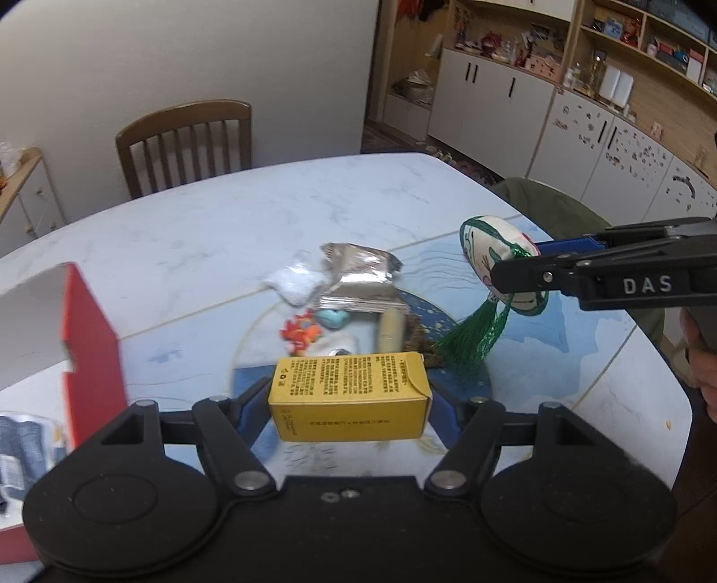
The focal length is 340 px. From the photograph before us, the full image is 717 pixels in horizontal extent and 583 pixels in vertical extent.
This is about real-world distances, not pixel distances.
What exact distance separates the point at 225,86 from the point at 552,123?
1781mm

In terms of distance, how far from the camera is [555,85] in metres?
1.382

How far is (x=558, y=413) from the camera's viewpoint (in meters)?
0.084

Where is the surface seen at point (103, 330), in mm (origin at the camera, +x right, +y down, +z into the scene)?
(-229, 22, 246)

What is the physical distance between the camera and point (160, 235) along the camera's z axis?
40.6 cm

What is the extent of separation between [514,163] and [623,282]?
88.19 inches

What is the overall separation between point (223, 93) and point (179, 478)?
1217mm

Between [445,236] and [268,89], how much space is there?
0.959 metres

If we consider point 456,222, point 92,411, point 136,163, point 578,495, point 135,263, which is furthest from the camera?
point 136,163

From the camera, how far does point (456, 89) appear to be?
199.4 centimetres

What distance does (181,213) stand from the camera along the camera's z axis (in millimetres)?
443

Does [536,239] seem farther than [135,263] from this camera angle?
Yes

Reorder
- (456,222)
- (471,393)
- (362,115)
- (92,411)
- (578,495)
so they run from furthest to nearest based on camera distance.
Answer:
(362,115), (456,222), (471,393), (92,411), (578,495)

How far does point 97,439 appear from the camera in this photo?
0.062 meters

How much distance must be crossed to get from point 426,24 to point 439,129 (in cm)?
102.8

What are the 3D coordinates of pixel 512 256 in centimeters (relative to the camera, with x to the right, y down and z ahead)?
(8.9, -2.7, 16.9)

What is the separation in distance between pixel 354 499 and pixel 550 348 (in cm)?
36.5

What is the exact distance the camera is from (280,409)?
0.464 feet

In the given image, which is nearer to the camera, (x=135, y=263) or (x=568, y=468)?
(x=568, y=468)

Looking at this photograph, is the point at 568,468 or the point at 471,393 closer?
the point at 568,468

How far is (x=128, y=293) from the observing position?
13.04 inches

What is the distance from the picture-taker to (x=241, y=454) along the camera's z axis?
69mm

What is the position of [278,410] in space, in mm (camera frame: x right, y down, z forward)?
(-33, 46, 142)
